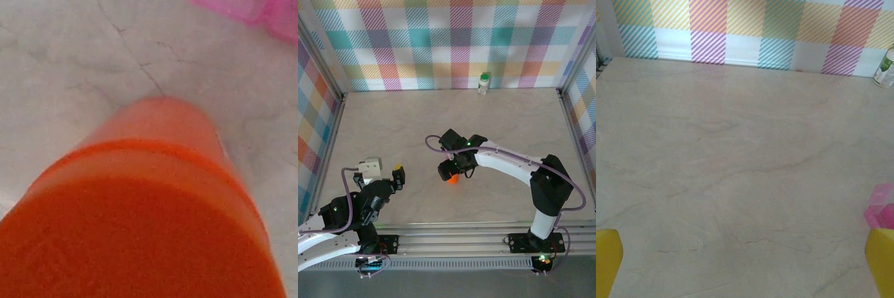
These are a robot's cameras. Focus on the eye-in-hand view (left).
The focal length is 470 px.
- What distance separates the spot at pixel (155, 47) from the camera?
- Approx. 168 millimetres
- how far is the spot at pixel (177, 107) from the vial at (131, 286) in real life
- Approx. 90 millimetres
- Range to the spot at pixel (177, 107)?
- Approx. 153 millimetres
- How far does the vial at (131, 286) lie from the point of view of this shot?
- Approx. 70 millimetres
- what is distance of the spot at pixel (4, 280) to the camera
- Approx. 71 millimetres
